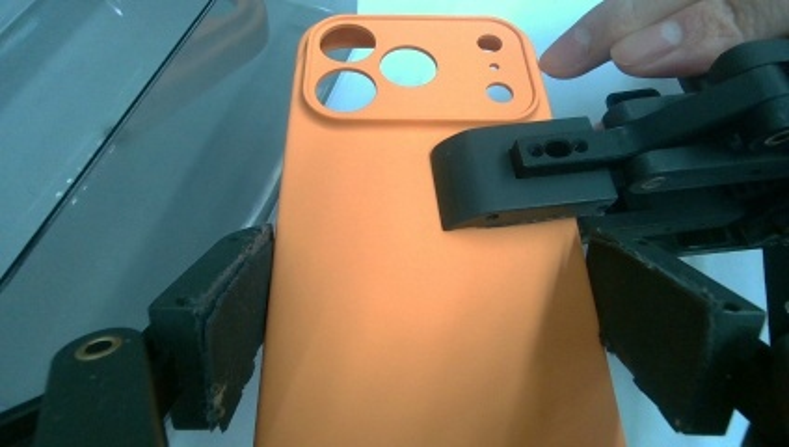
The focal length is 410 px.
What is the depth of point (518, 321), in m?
0.08
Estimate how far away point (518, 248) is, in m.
0.09
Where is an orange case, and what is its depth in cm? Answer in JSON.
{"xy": [434, 349], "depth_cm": 8.2}
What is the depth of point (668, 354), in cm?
6.6
